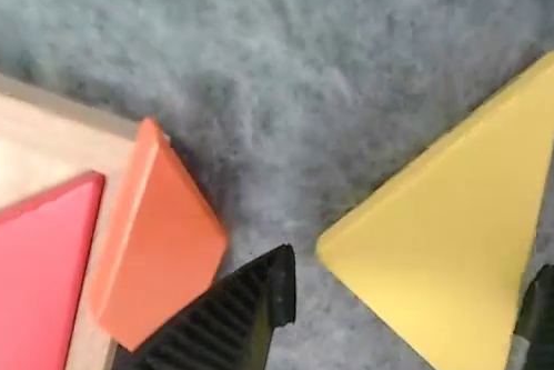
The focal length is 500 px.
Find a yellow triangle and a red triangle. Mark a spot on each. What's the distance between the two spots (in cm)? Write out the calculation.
Yellow triangle: at (467, 188), depth ~ 10.5 cm
Red triangle: at (28, 250), depth ~ 11.6 cm
Offset in the image plane ~ 9.8 cm
Depth offset = 11.6 - 10.5 = 1.1 cm
Total distance = sqrt(offset in the image plane**2 + depth offset**2) = sqrt(9.8**2 + 1.1**2) = 9.9 cm
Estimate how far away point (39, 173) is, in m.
0.12
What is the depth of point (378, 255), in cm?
11.1
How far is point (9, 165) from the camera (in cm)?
11.6
